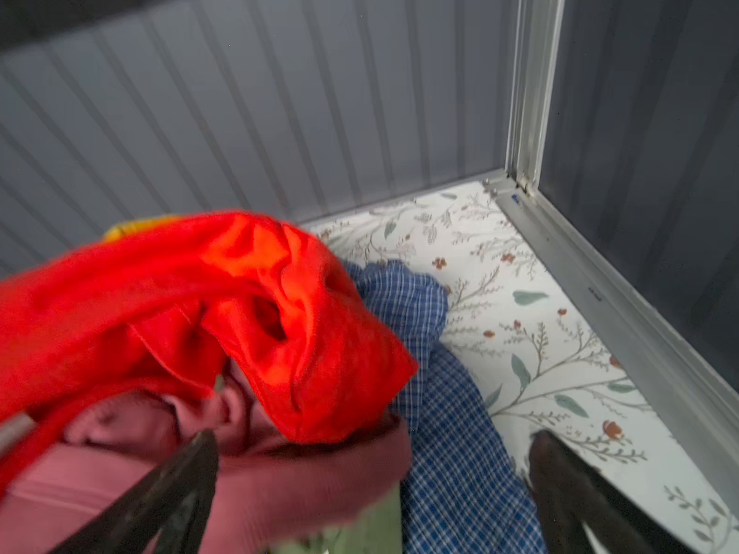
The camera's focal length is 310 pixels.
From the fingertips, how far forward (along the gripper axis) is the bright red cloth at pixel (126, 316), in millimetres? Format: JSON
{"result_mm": 64}

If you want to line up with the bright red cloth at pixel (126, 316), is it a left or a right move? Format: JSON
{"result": "left"}

